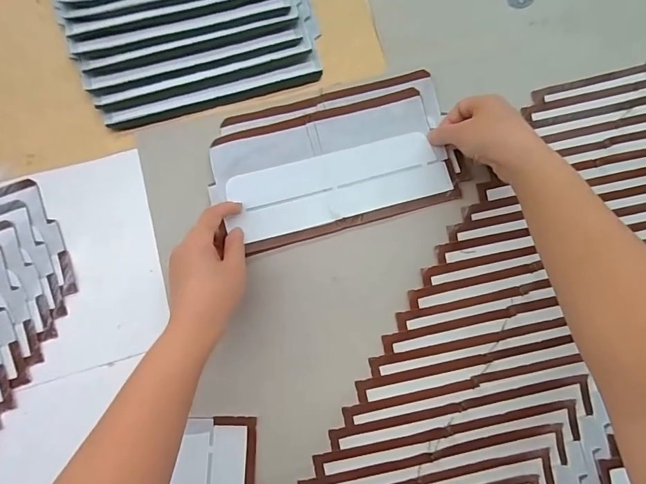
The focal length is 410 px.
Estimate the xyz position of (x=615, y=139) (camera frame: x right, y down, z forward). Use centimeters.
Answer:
(30.4, -10.7, 42.6)

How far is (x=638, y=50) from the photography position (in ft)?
1.493

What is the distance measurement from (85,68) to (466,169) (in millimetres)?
401

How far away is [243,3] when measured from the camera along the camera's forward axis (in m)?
0.446

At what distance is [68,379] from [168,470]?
7.16 inches

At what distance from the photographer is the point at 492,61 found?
0.449m

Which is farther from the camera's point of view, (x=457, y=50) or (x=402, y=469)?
(x=457, y=50)

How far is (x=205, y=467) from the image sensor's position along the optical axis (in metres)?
0.379

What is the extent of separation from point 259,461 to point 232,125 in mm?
331

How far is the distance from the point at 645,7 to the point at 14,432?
0.794 metres

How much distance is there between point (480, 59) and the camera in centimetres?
45.1

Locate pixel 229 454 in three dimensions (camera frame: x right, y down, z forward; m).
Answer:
(-0.087, 0.198, 0.382)

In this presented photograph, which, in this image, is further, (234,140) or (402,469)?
(234,140)

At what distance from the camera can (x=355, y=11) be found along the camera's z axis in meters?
0.444

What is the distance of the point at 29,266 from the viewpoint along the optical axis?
0.399m

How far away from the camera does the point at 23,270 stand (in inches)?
15.68

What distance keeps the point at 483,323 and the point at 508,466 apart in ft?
0.426

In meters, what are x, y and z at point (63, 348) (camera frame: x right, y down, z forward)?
(-0.251, 0.103, 0.397)

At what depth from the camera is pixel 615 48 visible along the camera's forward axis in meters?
0.455

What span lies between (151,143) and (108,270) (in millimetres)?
135

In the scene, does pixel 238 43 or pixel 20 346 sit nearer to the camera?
pixel 20 346
